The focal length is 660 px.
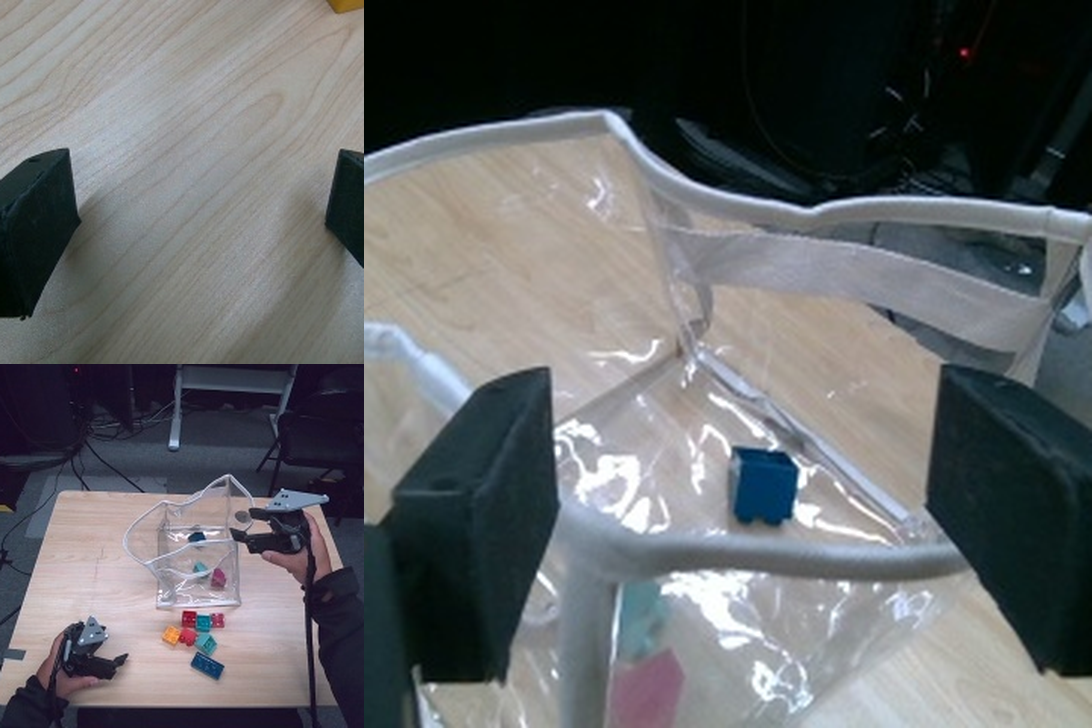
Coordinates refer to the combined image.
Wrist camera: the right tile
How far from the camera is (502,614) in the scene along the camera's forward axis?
73mm

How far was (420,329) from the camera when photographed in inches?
15.91

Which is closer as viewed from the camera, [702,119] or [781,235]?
[781,235]

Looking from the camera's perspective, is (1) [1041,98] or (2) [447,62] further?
(1) [1041,98]

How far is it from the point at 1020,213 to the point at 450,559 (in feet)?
0.711

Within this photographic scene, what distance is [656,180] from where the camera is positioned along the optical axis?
0.230 m

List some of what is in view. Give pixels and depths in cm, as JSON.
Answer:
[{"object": "bag", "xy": [377, 162], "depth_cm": 26.1}]

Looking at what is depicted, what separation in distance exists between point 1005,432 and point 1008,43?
1986mm

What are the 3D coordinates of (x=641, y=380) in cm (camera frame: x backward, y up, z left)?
(-40.4, -1.0, 5.4)

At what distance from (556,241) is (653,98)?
121.0 cm

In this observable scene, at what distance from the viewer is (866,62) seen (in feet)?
4.786

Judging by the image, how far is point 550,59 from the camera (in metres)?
1.503

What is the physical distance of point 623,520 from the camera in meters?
0.340

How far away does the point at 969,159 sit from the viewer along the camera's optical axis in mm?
1939

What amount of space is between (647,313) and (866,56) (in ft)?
4.077

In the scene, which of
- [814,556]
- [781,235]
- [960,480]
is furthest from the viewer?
[781,235]

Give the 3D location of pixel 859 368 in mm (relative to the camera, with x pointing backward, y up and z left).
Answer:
(-447, -3, -87)

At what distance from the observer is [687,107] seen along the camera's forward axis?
64.75 inches
